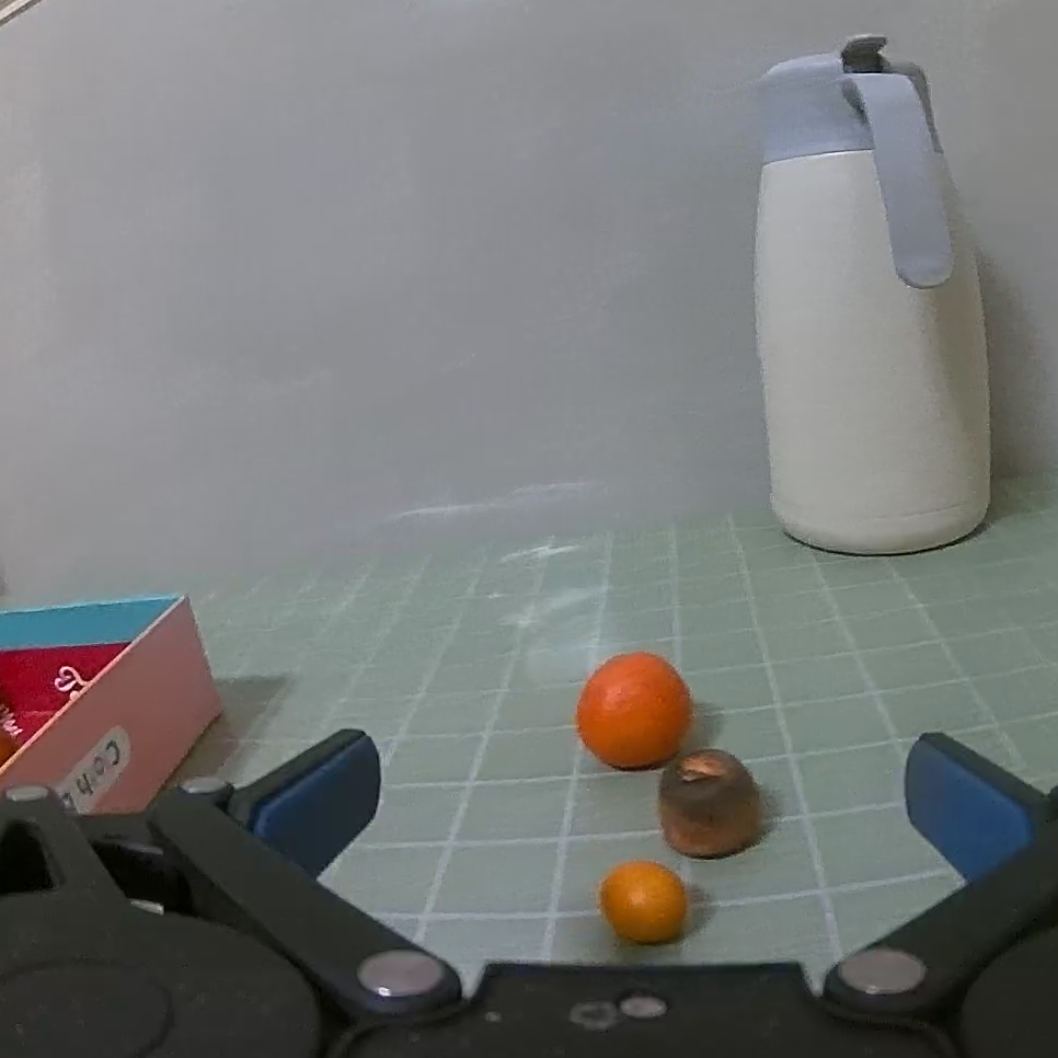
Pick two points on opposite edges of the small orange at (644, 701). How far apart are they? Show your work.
Physical size ≈ 3.8 cm
Endpoints: (593, 753), (676, 670)
Size in pixels = √((676 − 593)² + (753 − 670)²) = 117 px
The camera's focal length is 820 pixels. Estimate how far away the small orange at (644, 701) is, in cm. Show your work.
Depth = focal length × physical size ÷ size in pixels = 820 × 3.8 ÷ 117 = 26.6 cm
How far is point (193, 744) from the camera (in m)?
0.301
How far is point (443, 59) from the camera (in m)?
0.458
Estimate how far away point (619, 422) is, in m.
0.529
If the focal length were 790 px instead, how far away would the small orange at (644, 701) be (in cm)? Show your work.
Depth = focal length × physical size ÷ size in pixels = 790 × 3.8 ÷ 117 = 25.7 cm
